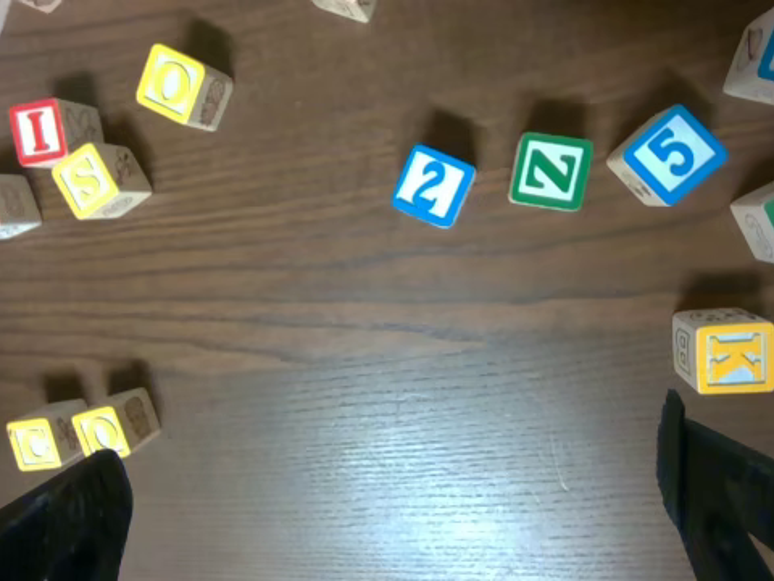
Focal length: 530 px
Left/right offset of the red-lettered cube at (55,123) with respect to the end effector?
Left by 0.165 metres.

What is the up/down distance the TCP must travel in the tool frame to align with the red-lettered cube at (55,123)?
Up by 0.038 metres.

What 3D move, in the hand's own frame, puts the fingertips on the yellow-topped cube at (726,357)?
Right by 0.147 metres / down by 0.047 metres / forward by 0.118 metres.

